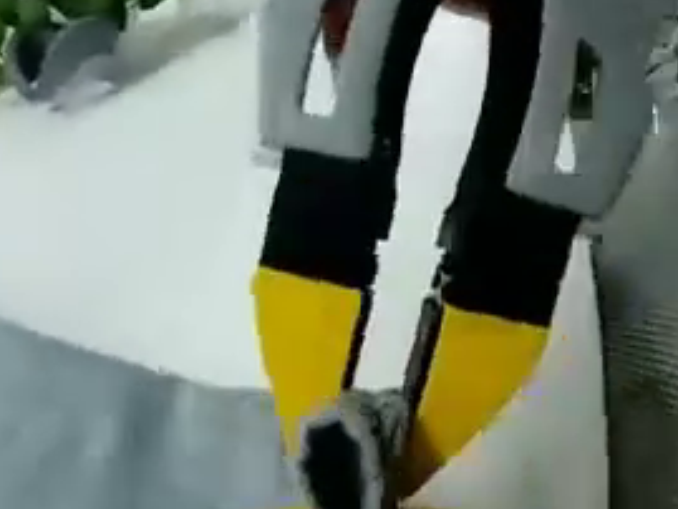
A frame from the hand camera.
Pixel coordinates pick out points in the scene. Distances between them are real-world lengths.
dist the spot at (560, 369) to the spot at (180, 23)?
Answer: About 28.9 inches.
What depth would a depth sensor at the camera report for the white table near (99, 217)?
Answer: About 12.4 inches.
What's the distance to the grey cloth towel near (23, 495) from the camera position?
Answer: About 6.6 inches.
